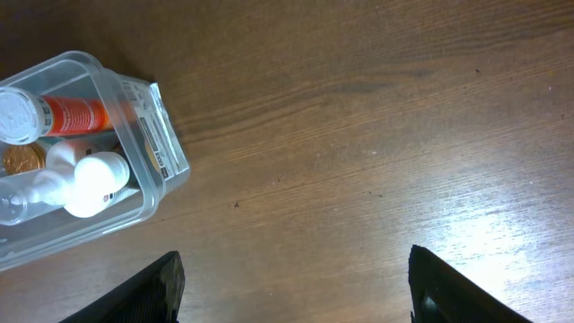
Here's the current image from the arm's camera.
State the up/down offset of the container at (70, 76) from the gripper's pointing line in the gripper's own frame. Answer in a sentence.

That's 38 millimetres up, gripper frame.

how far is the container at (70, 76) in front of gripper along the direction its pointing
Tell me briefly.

Looks like 155 millimetres.

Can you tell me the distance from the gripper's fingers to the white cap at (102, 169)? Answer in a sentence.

The white cap at (102, 169) is 169 millimetres away.

